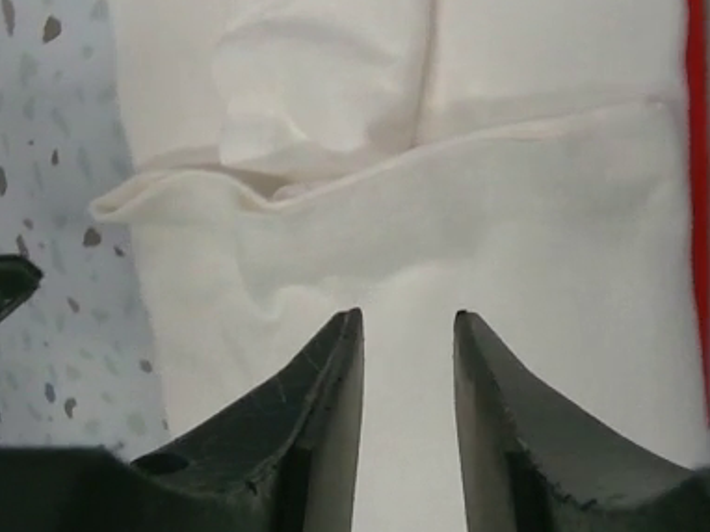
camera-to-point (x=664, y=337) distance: 8.3 in
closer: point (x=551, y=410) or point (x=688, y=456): point (x=551, y=410)
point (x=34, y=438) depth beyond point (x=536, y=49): 11.8 in
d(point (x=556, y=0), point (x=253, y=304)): 7.0 in
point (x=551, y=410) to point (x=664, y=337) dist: 5.4 in
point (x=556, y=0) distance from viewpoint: 8.1 in
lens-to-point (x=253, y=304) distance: 12.6 in
